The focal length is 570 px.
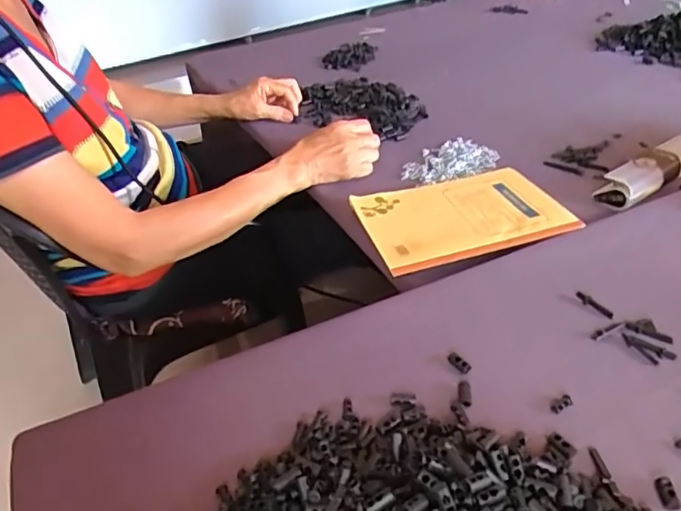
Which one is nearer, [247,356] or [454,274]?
[247,356]

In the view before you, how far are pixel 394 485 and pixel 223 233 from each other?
15.56 inches

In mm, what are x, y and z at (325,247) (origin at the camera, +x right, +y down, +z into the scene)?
(-22, -12, 835)

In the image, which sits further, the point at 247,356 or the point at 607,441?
the point at 247,356

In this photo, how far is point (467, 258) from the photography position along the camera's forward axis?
0.57 metres

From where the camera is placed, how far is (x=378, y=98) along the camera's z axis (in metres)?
0.92

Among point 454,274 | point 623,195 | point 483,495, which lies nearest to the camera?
point 483,495

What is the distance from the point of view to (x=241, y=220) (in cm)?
67.1

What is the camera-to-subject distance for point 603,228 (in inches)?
23.53

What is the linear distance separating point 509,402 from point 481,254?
0.19 meters

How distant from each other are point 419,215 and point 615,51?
689 millimetres

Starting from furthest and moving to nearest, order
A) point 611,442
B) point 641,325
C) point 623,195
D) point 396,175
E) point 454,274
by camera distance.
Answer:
point 396,175
point 623,195
point 454,274
point 641,325
point 611,442

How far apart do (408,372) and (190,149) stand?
0.72m

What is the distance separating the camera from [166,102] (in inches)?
35.03

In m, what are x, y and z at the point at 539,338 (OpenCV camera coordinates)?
(0.163, 0.068, 0.474)

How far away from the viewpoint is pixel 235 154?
39.14 inches

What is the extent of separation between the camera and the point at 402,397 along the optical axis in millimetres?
428

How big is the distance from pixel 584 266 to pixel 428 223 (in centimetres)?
16.3

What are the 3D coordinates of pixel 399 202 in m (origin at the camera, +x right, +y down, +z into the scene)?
(0.068, -0.061, 0.663)

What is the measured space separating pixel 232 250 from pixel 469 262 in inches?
12.68

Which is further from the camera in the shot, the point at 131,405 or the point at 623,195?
the point at 623,195

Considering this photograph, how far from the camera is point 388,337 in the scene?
1.533ft

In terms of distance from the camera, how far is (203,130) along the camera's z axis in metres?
0.95
